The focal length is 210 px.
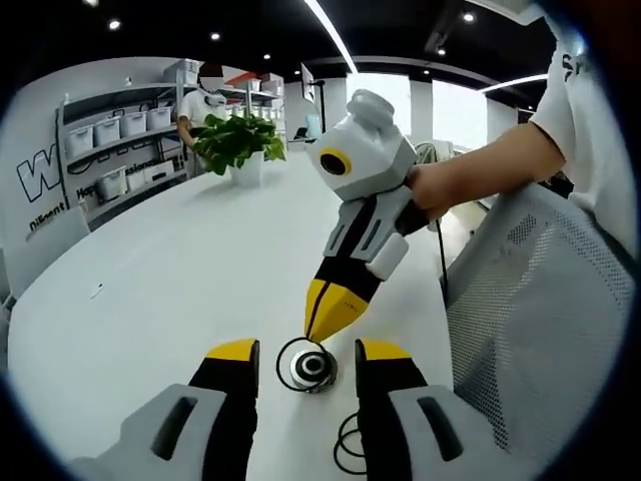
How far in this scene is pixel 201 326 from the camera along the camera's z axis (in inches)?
8.71

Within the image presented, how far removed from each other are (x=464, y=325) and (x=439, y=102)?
604.0cm

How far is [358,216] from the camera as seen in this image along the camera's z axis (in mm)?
181

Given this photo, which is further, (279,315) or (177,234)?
(177,234)

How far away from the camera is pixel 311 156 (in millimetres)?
167

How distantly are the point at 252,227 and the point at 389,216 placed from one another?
0.35 m

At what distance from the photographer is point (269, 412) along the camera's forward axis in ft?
0.45

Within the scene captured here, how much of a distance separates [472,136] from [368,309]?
20.282ft

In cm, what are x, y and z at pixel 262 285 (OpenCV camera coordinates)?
(-7.5, 5.7, 28.6)

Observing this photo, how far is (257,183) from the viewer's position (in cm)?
78.4

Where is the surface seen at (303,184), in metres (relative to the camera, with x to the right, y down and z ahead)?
(-0.045, -0.206, 0.722)

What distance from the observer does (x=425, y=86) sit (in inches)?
150.21

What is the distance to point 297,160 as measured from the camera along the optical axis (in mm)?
1225

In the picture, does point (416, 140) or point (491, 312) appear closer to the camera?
point (491, 312)

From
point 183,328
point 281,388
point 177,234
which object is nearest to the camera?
point 281,388

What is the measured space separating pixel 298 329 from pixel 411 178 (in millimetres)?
192

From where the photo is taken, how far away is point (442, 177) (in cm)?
17.0
